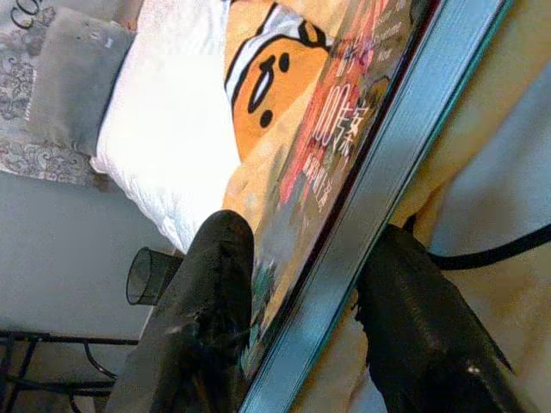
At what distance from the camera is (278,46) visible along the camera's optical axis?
0.26m

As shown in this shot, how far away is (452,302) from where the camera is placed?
0.07m

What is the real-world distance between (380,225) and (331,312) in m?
0.02

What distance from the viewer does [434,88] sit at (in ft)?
0.22

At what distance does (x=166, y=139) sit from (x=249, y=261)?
491 millimetres

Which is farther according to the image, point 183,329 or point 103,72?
point 103,72

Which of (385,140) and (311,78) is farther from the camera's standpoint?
(311,78)

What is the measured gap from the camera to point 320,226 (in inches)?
3.28

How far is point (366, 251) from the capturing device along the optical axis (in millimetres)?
77

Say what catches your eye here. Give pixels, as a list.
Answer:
- book (345, 163)

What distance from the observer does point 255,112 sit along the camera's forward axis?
10.45 inches

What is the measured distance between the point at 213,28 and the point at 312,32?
0.950 feet

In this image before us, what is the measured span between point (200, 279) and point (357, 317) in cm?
3.8

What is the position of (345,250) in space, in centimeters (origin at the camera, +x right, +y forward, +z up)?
(1.6, 7.9, -1.0)

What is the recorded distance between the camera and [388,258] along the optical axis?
0.246 ft

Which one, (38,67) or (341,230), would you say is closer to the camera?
(341,230)

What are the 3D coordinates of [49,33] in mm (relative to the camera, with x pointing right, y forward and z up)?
(-642, 993, 493)

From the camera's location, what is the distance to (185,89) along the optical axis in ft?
1.66
